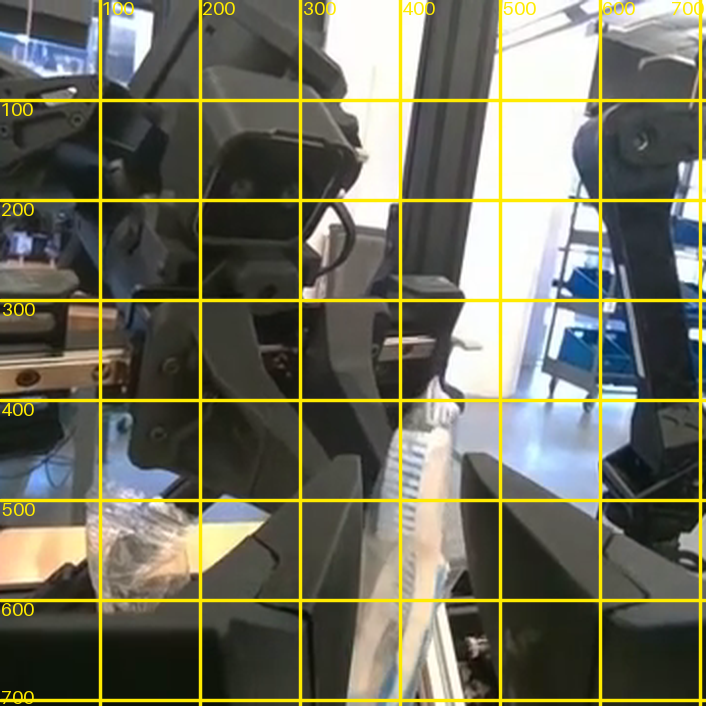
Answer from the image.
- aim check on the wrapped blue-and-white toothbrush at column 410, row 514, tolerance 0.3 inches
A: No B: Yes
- A
